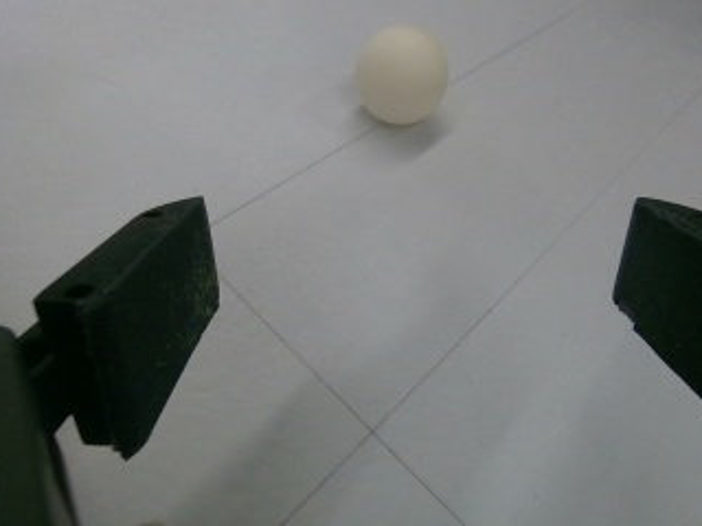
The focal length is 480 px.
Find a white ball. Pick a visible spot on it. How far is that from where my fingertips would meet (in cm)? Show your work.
Where the fingertips would meet: pixel (406, 242), depth ≈ 10.8 cm
White ball: pixel (404, 60), depth ≈ 18.7 cm
Forward = object depth - fingertip depth = 18.7 - 10.8 = 7.9 cm
Right of the fingertips ≈ 0.3 cm
Down from the fingertips ≈ -7.5 cm
Total distance = sqrt(forward^2 + right^2 + down^2) = sqrt(7.9^2 + 0.3^2 + (-7.5)^2) = 10.9 cm
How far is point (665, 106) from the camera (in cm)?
25.1
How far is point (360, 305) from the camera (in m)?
0.159
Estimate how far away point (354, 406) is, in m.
0.139
